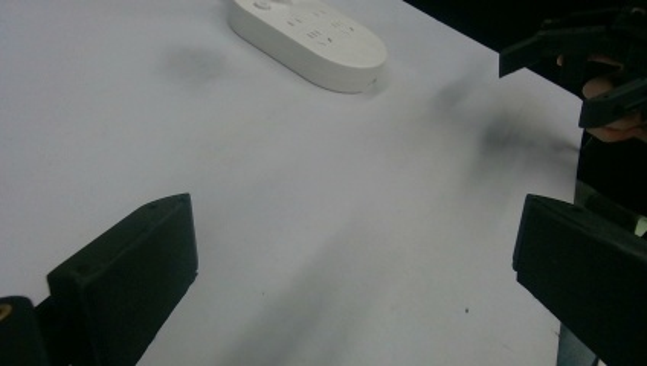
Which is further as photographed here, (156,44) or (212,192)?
(156,44)

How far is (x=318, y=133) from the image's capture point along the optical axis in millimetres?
277

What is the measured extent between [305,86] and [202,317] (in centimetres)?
22.1

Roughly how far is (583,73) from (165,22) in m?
0.39

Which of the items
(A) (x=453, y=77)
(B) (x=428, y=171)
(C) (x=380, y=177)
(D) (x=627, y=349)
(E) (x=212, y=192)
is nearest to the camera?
(D) (x=627, y=349)

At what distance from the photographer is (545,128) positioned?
1.286 feet

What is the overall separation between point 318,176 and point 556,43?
0.24 meters

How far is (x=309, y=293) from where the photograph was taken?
0.19 m

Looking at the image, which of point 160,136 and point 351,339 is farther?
point 160,136

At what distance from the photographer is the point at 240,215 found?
211mm

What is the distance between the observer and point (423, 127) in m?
0.33

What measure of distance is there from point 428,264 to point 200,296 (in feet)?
0.48

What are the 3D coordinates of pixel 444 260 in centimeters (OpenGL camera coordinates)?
(8.5, -5.4, -23.3)

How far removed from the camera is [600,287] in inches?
2.63

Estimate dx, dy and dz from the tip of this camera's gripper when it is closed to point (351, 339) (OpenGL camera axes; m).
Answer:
(0.006, -0.079, -0.069)

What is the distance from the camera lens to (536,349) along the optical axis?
208mm

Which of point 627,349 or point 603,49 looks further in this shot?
point 603,49

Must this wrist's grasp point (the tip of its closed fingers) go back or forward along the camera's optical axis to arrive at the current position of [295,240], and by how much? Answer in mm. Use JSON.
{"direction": "forward", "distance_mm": 97}

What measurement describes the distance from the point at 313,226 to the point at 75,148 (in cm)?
15.9

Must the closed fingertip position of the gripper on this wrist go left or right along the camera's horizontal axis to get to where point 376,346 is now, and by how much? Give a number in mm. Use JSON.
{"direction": "right", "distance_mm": 20}

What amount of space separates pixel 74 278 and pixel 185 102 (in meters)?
0.23

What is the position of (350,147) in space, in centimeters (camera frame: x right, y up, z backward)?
(2.2, 3.0, -27.8)

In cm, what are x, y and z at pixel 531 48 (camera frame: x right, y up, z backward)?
(18.4, 12.0, -29.0)

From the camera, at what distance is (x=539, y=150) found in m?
0.36

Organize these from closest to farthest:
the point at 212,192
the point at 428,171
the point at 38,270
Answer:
the point at 38,270 < the point at 212,192 < the point at 428,171

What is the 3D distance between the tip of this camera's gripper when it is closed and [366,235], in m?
0.12

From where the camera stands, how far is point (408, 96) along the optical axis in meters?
0.35
